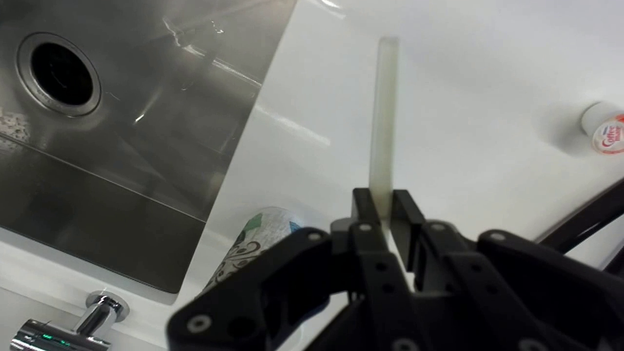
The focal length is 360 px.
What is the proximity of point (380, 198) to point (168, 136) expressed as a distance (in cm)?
44.4

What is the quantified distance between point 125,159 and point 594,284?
598 mm

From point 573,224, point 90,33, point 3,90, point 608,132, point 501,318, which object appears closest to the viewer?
point 501,318

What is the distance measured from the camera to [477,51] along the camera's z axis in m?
0.265

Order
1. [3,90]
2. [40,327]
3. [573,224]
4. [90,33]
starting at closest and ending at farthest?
1. [573,224]
2. [40,327]
3. [90,33]
4. [3,90]

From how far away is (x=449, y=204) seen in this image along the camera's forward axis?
0.334 metres

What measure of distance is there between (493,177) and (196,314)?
11.64 inches

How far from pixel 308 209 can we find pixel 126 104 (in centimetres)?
33.8

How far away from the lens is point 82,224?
516 millimetres

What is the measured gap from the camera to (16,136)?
22.06 inches

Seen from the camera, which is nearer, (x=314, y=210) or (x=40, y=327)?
(x=314, y=210)

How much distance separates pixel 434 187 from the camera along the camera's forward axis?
1.071 feet

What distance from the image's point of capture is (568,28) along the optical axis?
0.823ft

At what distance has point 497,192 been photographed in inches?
12.63

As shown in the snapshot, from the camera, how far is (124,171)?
57.1cm

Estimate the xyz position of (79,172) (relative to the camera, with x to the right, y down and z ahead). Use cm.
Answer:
(-37.9, -0.7, 57.7)

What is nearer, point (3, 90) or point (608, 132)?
point (608, 132)

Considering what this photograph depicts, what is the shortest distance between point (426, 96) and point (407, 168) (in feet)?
0.219

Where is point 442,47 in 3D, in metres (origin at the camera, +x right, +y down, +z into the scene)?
(0.096, -0.097, 0.267)

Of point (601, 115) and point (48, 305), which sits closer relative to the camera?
point (601, 115)

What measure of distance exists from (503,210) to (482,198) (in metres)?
0.025

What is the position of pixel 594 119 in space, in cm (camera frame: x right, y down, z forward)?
(20.6, -4.2, 26.3)

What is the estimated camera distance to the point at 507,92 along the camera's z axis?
27.7cm
